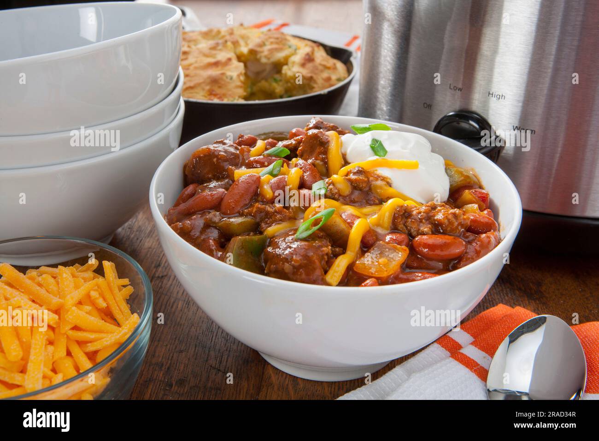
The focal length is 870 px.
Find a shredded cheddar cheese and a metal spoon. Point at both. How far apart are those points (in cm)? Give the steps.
Shredded cheddar cheese: pixel (380, 165), depth ≈ 38.1 cm
Metal spoon: pixel (538, 362), depth ≈ 35.5 cm
Offset across the image ≈ 10.3 cm
Depth offset = 38.1 - 35.5 = 2.6 cm
Straight-line distance = sqrt(offset across the image^2 + depth offset^2) = sqrt(10.3^2 + 2.6^2) = 10.6 cm
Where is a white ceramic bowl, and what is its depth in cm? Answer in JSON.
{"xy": [329, 310], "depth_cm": 31.9}
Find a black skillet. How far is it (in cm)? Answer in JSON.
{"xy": [266, 108], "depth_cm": 50.6}
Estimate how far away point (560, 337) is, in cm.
36.6
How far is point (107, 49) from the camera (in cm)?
37.7
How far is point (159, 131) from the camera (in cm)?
42.5
